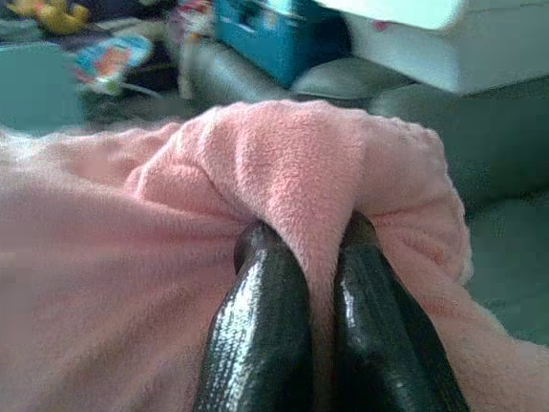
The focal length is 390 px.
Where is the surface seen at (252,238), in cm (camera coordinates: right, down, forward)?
(-0.4, 0.6, 7.6)

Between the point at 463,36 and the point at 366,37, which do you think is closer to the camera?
the point at 463,36

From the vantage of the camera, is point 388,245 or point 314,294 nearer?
point 314,294

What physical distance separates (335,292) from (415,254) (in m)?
0.053

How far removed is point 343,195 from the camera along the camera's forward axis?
0.255 feet

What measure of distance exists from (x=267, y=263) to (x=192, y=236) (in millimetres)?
41

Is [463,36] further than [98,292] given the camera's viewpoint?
Yes

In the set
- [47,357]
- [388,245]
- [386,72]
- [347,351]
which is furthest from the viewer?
[386,72]

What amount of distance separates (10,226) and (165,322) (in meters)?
0.047

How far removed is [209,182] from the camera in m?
0.101

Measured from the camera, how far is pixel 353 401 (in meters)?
0.061

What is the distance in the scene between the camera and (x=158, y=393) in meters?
0.076

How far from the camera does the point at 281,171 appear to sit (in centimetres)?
8.1

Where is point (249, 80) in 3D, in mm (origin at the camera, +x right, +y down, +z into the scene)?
(-70, -359, 1112)

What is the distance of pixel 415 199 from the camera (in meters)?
0.119

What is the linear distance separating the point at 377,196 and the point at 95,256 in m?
0.072

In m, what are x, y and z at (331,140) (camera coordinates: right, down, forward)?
(0.013, -0.015, 0.088)

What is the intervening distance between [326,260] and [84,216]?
2.67 inches

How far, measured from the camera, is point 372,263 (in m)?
0.067

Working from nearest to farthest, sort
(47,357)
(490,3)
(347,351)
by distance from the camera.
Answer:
(347,351) → (47,357) → (490,3)

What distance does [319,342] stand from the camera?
66 mm

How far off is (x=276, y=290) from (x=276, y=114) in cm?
5.2

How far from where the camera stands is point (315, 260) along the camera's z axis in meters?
0.068
